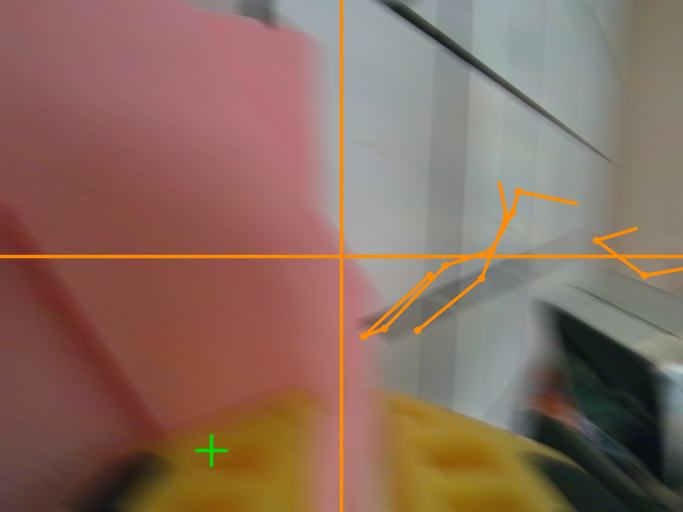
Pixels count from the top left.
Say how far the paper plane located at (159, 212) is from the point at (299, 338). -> ~4.4 centimetres
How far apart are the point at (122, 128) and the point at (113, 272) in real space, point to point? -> ~2.4 centimetres
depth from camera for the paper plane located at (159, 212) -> ~7.4 centimetres
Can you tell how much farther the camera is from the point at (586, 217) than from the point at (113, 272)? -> ~40.1 centimetres
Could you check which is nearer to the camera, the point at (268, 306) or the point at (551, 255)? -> the point at (268, 306)
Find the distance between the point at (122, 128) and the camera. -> ~6.9 centimetres
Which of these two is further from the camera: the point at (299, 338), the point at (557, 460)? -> the point at (299, 338)
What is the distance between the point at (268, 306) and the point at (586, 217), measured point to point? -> ~48.1 centimetres
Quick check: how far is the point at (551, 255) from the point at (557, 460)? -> ~31.1 centimetres
